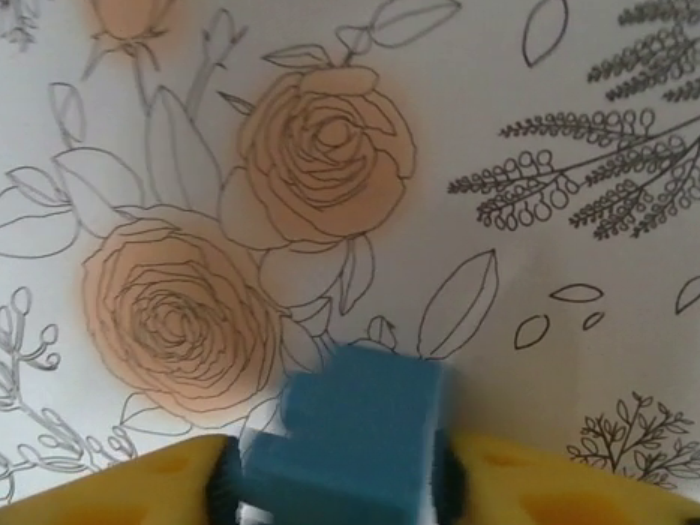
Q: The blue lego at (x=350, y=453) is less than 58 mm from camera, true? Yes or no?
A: no
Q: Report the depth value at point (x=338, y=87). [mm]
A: Point (x=338, y=87) sits about 82 mm away.
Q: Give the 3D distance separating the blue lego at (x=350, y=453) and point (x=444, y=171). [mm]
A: Somewhere around 42 mm.
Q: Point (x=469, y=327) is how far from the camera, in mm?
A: Point (x=469, y=327) sits about 90 mm away.
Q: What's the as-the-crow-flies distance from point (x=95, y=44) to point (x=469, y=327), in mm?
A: Roughly 73 mm.
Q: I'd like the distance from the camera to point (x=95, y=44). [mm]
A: 89 mm, roughly.
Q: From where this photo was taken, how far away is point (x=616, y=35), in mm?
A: Its depth is about 72 mm.
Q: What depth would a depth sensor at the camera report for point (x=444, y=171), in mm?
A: 83 mm or so.
